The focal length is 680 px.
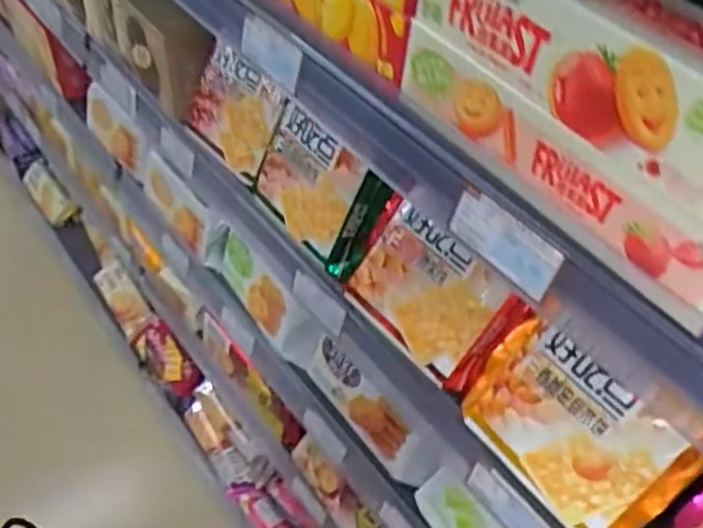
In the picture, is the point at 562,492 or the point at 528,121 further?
the point at 562,492

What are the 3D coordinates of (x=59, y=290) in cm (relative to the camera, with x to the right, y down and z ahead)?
(-64.1, 5.9, 150.8)

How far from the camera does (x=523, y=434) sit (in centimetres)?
48.6

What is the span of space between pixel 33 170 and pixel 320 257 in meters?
1.141

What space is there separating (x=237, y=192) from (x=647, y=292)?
0.442 metres

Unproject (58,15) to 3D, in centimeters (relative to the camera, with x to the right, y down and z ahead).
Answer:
(-37.3, -31.6, 87.4)

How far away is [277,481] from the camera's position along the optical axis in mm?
1139

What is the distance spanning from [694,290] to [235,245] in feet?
2.051

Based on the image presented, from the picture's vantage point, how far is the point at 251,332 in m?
0.857

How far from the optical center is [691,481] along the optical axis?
1.449ft

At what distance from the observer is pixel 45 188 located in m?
1.497

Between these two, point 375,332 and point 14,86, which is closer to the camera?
point 375,332

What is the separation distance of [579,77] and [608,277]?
0.103 metres

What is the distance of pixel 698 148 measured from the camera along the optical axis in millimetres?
288

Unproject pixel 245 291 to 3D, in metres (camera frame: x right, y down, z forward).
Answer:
(-0.129, 0.034, 0.836)

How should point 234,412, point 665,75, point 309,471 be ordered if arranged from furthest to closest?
1. point 234,412
2. point 309,471
3. point 665,75

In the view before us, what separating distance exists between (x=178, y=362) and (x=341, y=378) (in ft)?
1.843

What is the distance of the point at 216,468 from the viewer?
3.853ft

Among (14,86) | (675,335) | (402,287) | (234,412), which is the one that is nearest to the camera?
(675,335)

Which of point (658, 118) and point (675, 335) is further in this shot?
point (675, 335)

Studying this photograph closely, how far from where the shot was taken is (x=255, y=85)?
0.649m

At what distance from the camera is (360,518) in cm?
86.2

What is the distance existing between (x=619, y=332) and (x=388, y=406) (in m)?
0.379
